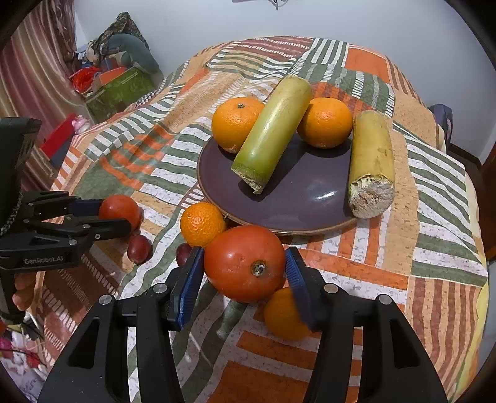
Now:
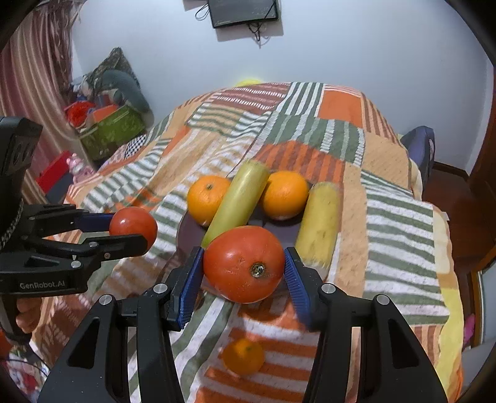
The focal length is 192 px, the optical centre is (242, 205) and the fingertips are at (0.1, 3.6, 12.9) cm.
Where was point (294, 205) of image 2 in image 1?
[338, 132]
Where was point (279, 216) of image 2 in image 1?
[322, 143]
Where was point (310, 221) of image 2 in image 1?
[366, 140]
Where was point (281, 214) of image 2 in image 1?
[324, 142]
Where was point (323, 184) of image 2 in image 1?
[370, 111]
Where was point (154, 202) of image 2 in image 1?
[168, 138]
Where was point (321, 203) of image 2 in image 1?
[374, 125]
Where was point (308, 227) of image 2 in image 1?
[366, 145]
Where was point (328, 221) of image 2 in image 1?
[385, 142]
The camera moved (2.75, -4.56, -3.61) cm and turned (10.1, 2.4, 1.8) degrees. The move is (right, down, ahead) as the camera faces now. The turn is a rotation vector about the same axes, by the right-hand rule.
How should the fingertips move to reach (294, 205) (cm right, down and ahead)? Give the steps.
Same point in image 1: (338, 132)
Lens distortion: too large to triangulate
Depth ≈ 20.5 cm
Right of the camera = (x - centre x) · depth / focal length = (294 - 242) · 20.5 / 192 = 5.6 cm
Down from the camera = (y - centre y) · depth / focal length = (205 - 205) · 20.5 / 192 = 0.0 cm
Offset = (right, down, depth) - fingertips = (5.6, 0.0, 20.5) - (0.1, 3.6, 12.9) = (5.5, -3.6, 7.6) cm
Would closing now pinch that exact spot? no
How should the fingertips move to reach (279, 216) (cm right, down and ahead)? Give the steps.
Same point in image 1: (322, 143)
Lens distortion: too large to triangulate
Depth ≈ 21.6 cm
Right of the camera = (x - centre x) · depth / focal length = (279 - 242) · 21.6 / 192 = 4.2 cm
Down from the camera = (y - centre y) · depth / focal length = (216 - 205) · 21.6 / 192 = 1.2 cm
Offset = (right, down, depth) - fingertips = (4.2, 1.2, 21.6) - (0.1, 3.6, 12.9) = (4.1, -2.4, 8.7) cm
Would closing now pinch that exact spot? no
